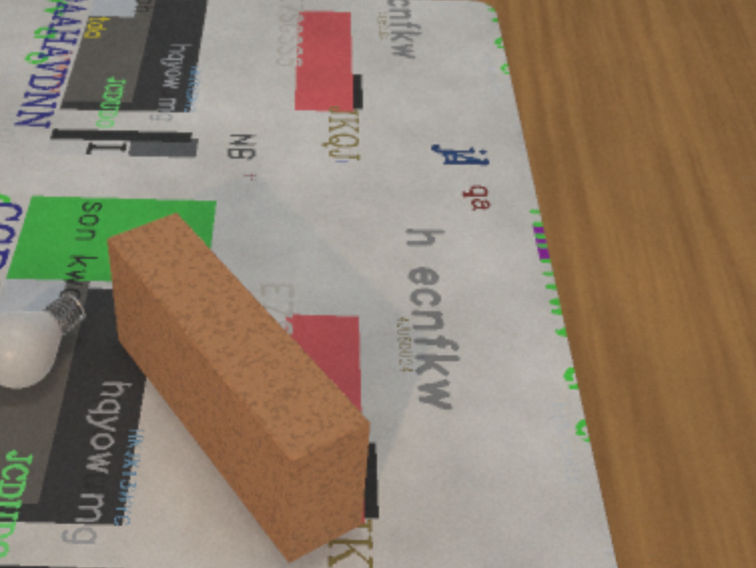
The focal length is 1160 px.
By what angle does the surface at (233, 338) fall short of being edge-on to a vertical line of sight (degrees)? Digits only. 90
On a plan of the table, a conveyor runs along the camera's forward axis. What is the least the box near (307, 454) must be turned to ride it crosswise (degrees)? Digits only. 54
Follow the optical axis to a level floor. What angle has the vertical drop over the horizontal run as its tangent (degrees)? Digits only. 41
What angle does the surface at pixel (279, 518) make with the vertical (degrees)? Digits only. 0
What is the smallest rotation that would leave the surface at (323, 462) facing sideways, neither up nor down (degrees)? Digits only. 0
